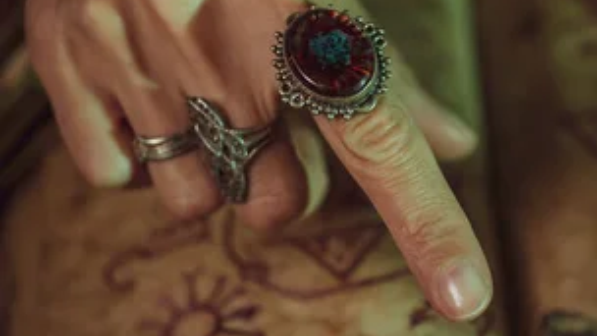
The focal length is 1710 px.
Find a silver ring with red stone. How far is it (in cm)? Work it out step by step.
Position in the image: (330, 63)
Edges: (275, 34), (385, 91)
Size in pixels = sqrt((385 - 275)**2 + (91 - 34)**2) = 124 px
Physical size ~ 3.1 cm
Distance from the camera = focal length * physical size / size in pixels = 1710 * 3.1 / 124 = 42.8 cm
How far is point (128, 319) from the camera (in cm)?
48.8
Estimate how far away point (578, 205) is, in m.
0.52
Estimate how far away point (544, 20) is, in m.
0.61
